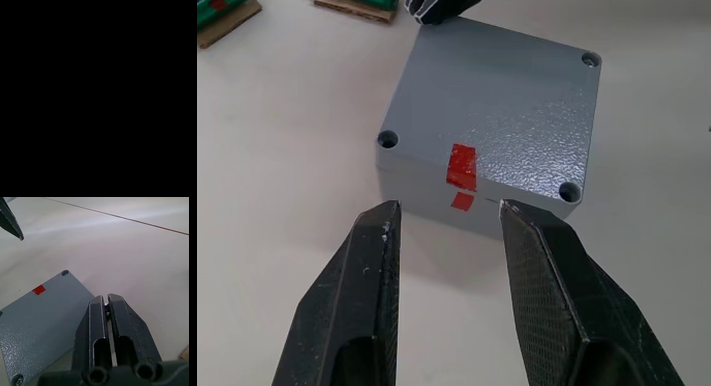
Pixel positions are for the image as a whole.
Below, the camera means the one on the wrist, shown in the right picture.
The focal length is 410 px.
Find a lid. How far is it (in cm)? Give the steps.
Position in the image: (500, 99)
Endpoints: (398, 87), (590, 138)
Span in pixels = √((590 - 398)² + (138 - 87)²) = 199 px
Real span ≈ 7.6 cm
Distance = focal length × real span / span in pixels = 410 × 7.6 / 199 = 15.7 cm
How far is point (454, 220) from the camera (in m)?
0.18
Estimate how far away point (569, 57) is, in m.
0.17
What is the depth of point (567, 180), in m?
0.14
